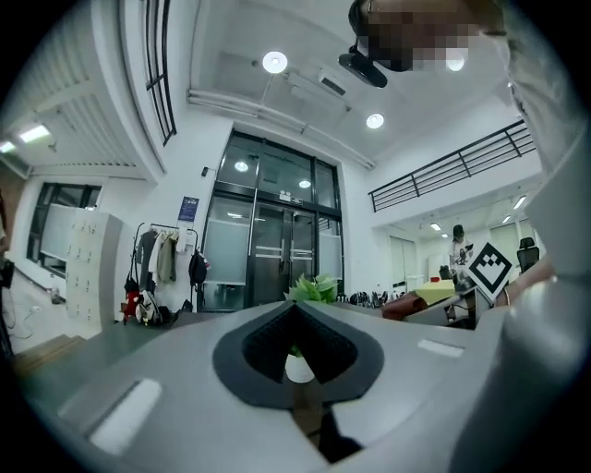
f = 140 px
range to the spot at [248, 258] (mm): 2647
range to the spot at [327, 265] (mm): 3523
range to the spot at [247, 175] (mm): 3050
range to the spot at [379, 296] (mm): 3116
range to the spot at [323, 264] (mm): 3470
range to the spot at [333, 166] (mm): 4400
